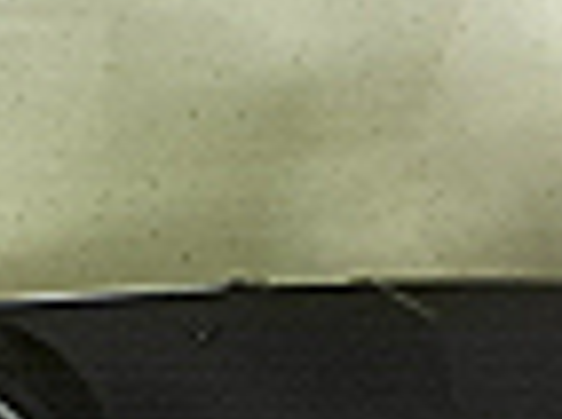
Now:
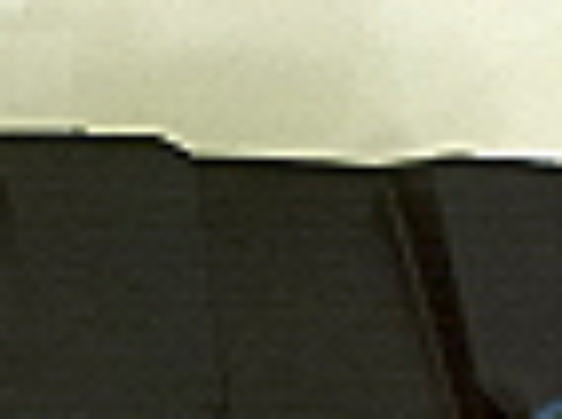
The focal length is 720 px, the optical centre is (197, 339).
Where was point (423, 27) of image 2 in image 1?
out of view
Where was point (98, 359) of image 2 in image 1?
out of view
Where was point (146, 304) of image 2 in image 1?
out of view
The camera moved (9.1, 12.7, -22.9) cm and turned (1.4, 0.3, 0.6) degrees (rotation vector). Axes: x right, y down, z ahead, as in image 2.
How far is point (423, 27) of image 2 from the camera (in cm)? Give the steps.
Same point in image 1: out of view, so can't triangulate
Depth by eye ≈ 93.4 cm
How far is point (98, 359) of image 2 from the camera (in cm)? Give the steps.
Same point in image 1: out of view, so can't triangulate
Depth by eye ≈ 43.4 cm
